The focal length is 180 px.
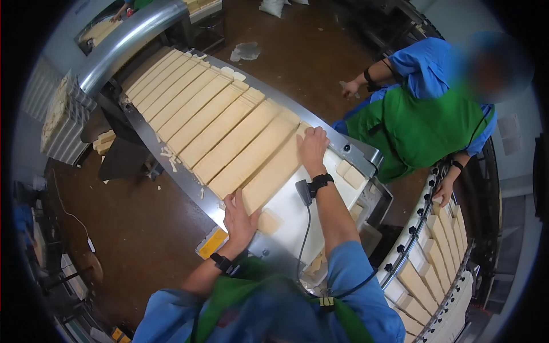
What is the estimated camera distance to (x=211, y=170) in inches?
21.31

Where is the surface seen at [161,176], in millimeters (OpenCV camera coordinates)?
(-1147, -6, 1417)

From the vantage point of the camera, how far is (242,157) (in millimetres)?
555

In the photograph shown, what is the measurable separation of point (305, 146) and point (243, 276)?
18.60 inches

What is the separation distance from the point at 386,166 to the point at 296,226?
56.1 cm

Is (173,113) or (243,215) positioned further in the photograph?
(173,113)

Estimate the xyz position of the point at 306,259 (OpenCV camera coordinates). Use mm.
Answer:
(91, 287, 561)

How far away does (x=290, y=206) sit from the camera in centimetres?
57.4

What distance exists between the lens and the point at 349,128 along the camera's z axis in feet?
2.909

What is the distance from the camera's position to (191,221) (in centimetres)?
140.0

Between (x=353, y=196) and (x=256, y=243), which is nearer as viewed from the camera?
(x=256, y=243)

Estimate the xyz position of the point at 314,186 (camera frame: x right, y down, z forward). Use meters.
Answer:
(0.091, 0.024, 0.471)

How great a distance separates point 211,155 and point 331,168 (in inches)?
16.71

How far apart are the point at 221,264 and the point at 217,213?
0.703 ft

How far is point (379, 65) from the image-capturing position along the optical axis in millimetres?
582

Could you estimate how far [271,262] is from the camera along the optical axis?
0.539 m

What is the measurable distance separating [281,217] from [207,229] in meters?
1.026

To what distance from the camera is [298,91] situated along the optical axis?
72.49 inches

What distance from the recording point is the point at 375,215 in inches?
62.77

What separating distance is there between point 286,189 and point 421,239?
77.2 centimetres

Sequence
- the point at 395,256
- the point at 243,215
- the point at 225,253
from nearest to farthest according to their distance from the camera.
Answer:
1. the point at 225,253
2. the point at 243,215
3. the point at 395,256

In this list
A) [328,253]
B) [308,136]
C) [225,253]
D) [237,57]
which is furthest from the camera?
[237,57]

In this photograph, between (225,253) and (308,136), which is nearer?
(225,253)
